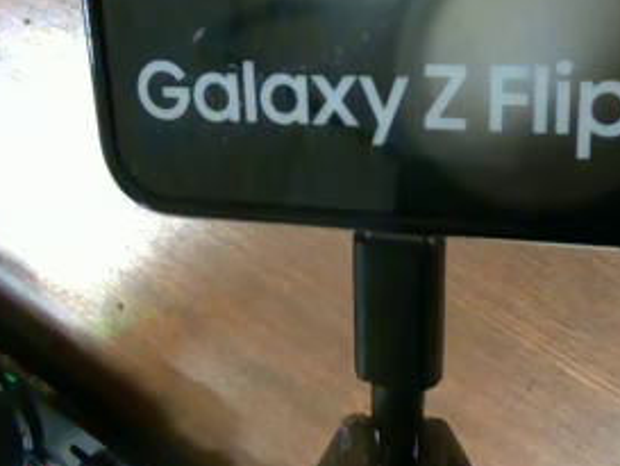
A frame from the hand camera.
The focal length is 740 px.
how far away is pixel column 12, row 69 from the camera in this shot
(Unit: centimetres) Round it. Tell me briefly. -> The depth of pixel column 12, row 69 is 39 centimetres.
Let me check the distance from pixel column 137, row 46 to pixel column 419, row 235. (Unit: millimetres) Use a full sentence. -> The direct distance between pixel column 137, row 46 and pixel column 419, row 235 works out to 36 millimetres.
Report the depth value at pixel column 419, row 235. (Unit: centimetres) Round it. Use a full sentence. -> Seen from the camera, pixel column 419, row 235 lies at a depth of 8 centimetres.
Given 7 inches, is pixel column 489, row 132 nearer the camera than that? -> yes
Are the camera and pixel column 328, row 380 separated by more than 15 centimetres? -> yes
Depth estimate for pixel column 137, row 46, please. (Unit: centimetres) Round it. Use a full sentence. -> Pixel column 137, row 46 has a depth from the camera of 8 centimetres.
